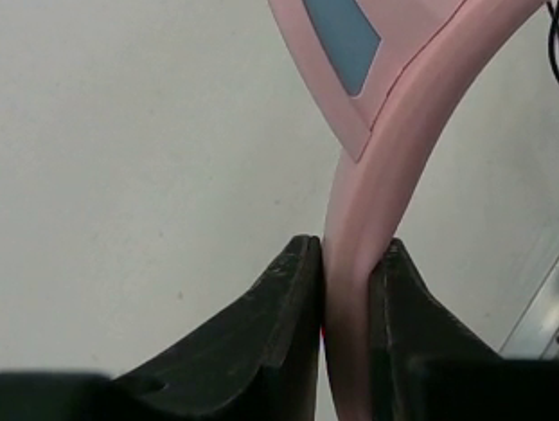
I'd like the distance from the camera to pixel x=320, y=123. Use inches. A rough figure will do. It's about 15 in away.
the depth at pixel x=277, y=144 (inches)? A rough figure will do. Roughly 16 in.
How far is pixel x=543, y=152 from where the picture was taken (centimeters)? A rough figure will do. It's roughly 36 cm from the lens.
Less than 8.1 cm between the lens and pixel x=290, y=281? nope
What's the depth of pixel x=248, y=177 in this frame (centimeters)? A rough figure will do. Depth: 40 cm.
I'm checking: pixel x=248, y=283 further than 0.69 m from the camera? nope
